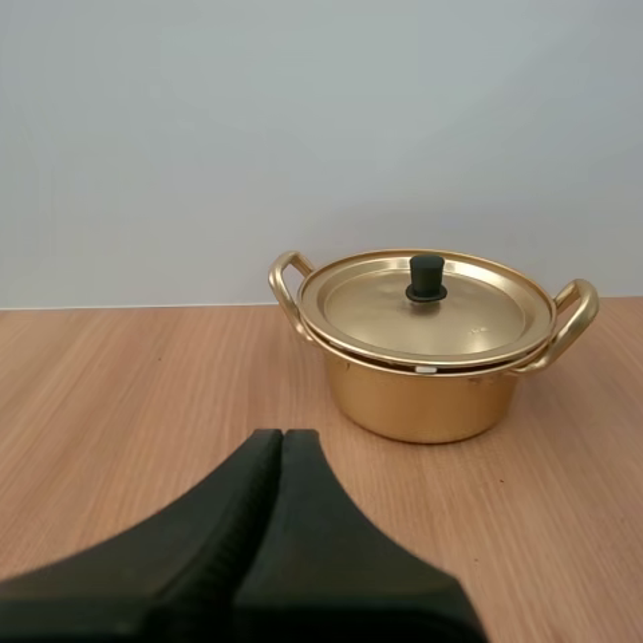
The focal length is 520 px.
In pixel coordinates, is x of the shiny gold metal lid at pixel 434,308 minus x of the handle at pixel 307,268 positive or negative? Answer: positive
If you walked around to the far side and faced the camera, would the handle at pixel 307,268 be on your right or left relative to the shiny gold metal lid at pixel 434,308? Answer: right
